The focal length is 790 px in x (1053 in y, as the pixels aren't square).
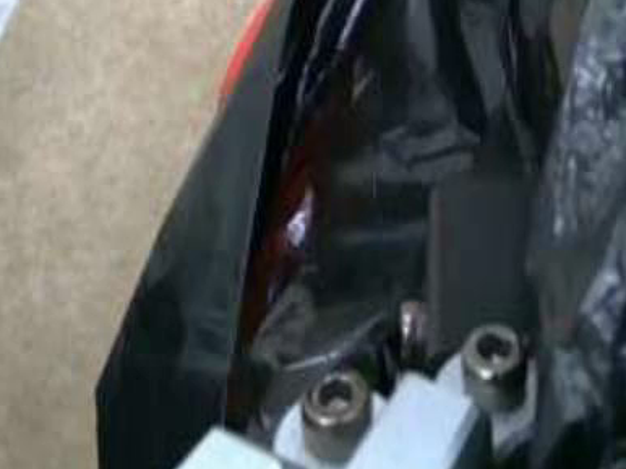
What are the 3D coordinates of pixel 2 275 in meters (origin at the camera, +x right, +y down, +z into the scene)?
(-0.186, 0.017, 0.530)

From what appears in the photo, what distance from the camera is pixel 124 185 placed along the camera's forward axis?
582 mm

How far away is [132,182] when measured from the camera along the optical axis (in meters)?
0.585

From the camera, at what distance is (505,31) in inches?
4.62

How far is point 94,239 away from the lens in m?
0.558

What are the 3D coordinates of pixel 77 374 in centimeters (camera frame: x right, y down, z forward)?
(-13.7, 6.2, 51.3)

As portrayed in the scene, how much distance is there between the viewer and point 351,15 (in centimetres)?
14.5

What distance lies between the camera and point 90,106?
23.71 inches

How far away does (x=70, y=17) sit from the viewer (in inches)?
24.89

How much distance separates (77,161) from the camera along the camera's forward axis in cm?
57.9

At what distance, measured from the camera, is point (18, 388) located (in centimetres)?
50.0

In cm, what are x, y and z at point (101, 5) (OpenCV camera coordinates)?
(-16.0, -13.4, 64.5)
